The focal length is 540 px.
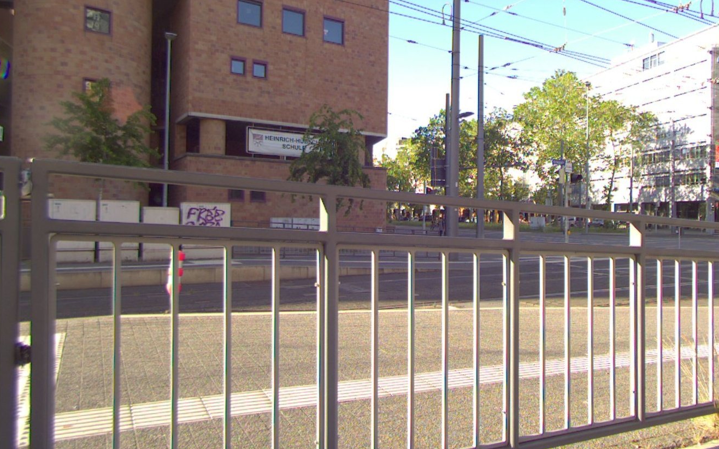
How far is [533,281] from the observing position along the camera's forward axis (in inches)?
431

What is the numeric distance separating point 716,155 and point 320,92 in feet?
176

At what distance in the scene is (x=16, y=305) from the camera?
320 inches

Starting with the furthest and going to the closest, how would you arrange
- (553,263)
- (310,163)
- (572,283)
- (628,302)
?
(310,163) > (553,263) > (572,283) > (628,302)

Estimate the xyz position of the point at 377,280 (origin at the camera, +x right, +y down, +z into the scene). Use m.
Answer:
(0.39, 1.09, 10.98)

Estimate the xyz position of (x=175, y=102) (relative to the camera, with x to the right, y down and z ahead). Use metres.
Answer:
(-10.25, -6.56, 30.98)

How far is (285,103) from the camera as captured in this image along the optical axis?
3122 centimetres

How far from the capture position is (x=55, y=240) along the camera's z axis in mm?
12411

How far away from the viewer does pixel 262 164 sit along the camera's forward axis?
101 feet

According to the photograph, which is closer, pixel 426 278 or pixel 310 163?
pixel 426 278

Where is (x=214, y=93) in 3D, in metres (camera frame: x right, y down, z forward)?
(-7.65, -6.70, 29.28)

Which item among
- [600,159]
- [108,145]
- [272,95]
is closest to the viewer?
[108,145]

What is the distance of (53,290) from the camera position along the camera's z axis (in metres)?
9.54

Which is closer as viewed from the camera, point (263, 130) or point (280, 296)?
point (280, 296)

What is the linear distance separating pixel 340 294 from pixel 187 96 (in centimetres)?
2254

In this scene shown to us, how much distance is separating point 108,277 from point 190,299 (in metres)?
2.63

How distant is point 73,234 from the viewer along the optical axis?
41.2 feet

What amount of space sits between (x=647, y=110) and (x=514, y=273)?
237 feet

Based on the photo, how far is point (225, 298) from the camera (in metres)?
8.71

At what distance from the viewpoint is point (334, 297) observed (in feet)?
29.2

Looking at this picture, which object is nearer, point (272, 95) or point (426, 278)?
point (426, 278)

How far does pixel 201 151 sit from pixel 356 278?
65.5ft

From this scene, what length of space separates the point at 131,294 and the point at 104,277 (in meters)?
1.46
